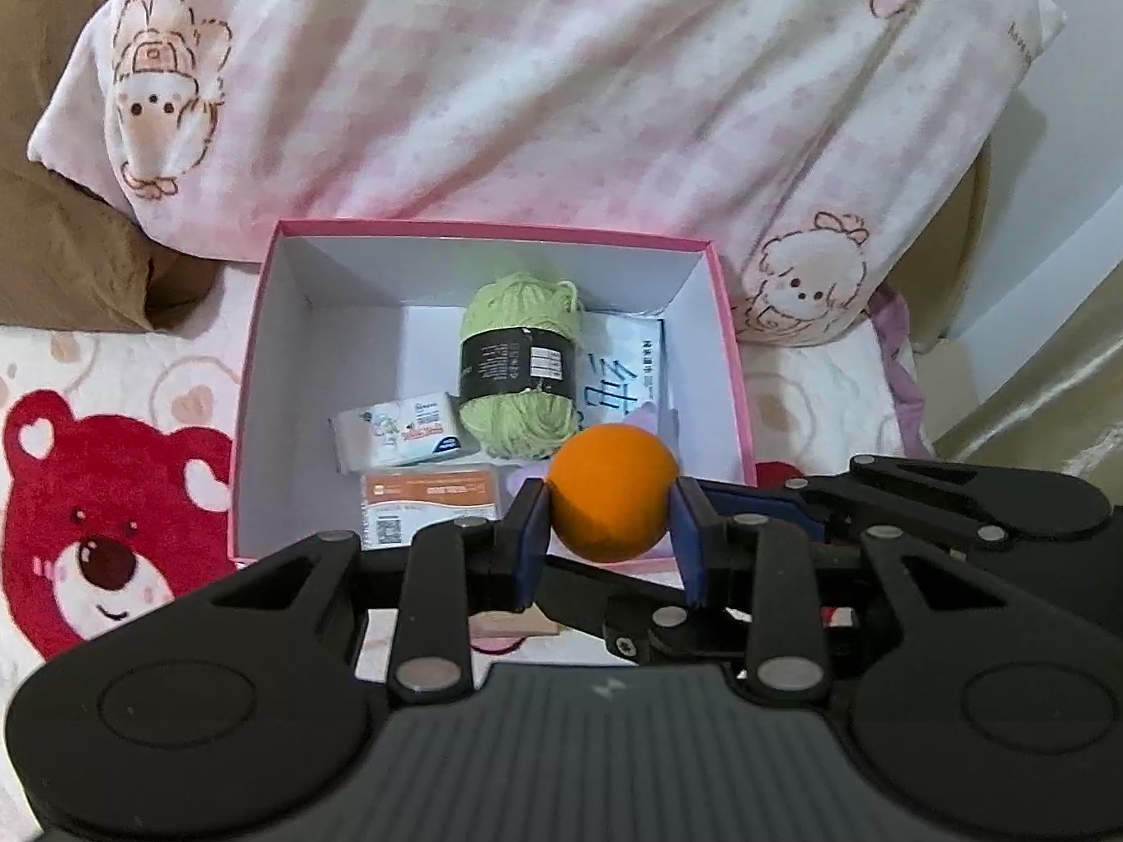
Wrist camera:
Q: Need depth of the bedspread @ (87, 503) from the camera. Use a full sentence.
A: From the lens, the bedspread is about 314 mm away.
Q: Give me the direct distance from the bedspread to the pink checked pillow @ (566, 49). Use a full sentence.
A: Going straight from the bedspread to the pink checked pillow covers 447 mm.
Q: distance from the orange-topped card packet @ (430, 503) to the orange ball @ (611, 490)? Use a full sentence.
A: The orange-topped card packet and the orange ball are 240 mm apart.
Q: Next, the distance between the pink box @ (731, 371) and the small white tissue pack @ (397, 430). Use a full sentence.
A: distance from the pink box to the small white tissue pack is roughly 217 mm
Q: Hey, how wide's the small white tissue pack? Use a full sentence.
A: The physical width of the small white tissue pack comes out to 46 mm.
Q: Please tell me the depth of the pink box as seen from the camera. Use a full sentence.
A: The pink box is at a depth of 371 mm.
